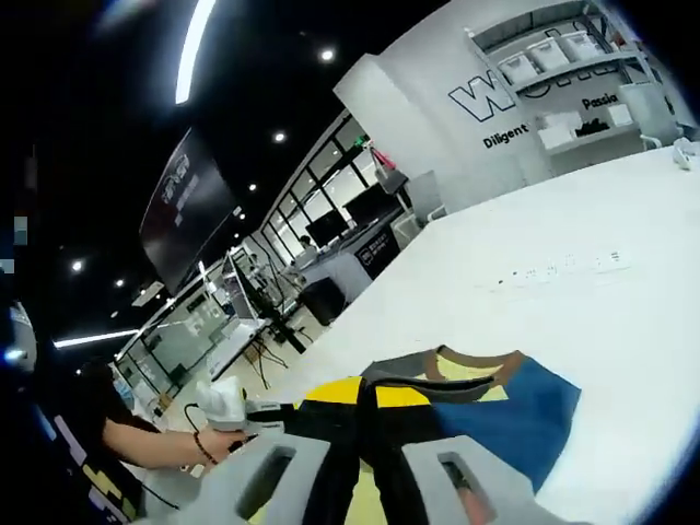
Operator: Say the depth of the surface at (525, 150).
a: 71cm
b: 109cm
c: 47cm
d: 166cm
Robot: d
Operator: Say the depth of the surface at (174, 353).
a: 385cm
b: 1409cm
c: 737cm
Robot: a
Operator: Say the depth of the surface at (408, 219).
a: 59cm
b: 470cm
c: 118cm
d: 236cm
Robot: d
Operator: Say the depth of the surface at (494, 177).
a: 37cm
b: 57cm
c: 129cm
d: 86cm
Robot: d
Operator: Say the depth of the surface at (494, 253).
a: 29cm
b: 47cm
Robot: b
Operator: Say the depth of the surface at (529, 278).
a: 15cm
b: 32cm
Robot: b
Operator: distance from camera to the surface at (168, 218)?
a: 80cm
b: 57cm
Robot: b
